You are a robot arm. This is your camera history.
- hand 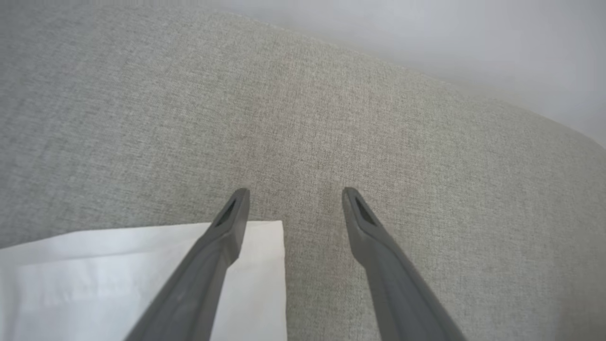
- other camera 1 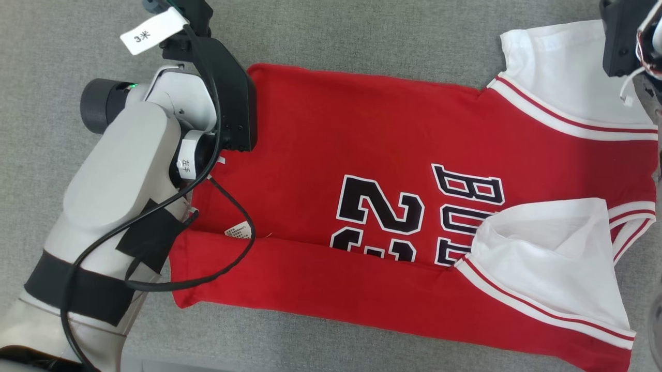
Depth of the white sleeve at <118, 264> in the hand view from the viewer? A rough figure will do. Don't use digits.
Ten centimetres
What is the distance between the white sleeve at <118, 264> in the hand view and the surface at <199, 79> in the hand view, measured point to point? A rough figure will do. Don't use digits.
Ten centimetres
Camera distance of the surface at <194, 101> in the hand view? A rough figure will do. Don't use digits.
Thirteen centimetres
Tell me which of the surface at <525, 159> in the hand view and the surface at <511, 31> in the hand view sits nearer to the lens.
The surface at <525, 159> in the hand view
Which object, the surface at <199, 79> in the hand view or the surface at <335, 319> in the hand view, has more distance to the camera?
The surface at <199, 79> in the hand view
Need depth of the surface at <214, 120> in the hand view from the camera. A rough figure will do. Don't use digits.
Thirteen centimetres
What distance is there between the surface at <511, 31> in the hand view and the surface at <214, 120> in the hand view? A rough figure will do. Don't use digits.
Twenty-nine centimetres
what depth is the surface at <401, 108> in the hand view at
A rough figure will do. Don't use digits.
Sixteen centimetres
